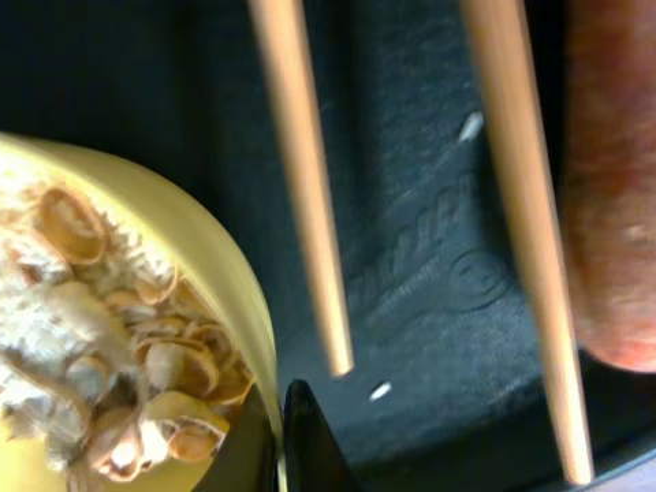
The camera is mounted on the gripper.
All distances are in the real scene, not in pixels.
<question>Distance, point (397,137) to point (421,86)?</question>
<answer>about 0.5 inches</answer>
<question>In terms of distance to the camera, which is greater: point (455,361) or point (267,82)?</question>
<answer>point (455,361)</answer>
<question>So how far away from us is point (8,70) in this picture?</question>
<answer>about 4.0 inches</answer>
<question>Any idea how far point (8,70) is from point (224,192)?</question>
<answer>about 2.4 inches</answer>
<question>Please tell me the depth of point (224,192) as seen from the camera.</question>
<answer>about 4.4 inches</answer>
